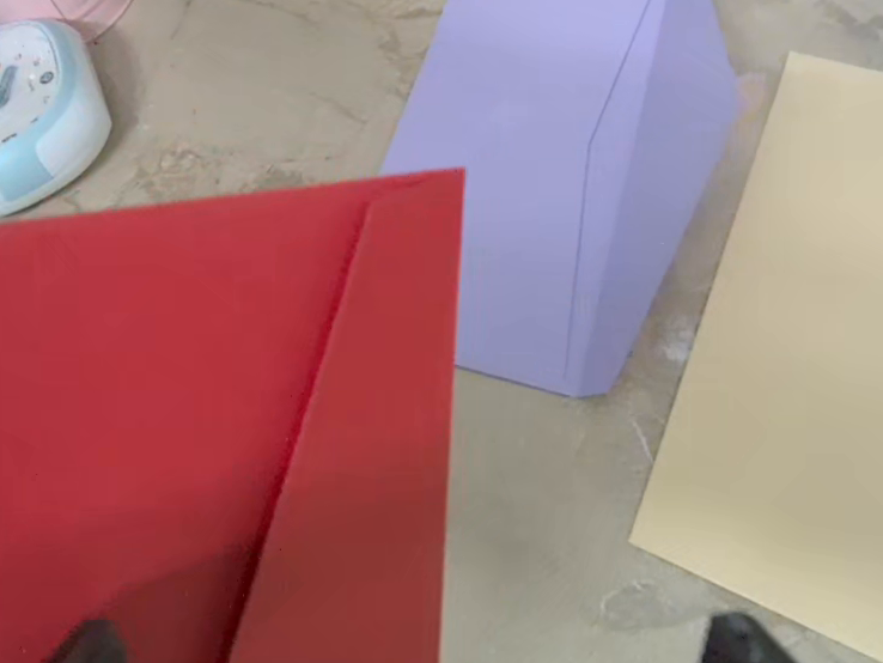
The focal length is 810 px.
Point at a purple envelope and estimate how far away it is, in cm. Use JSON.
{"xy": [571, 95], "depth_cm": 38.6}
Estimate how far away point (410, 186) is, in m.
0.109
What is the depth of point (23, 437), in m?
0.090
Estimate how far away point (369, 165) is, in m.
0.390
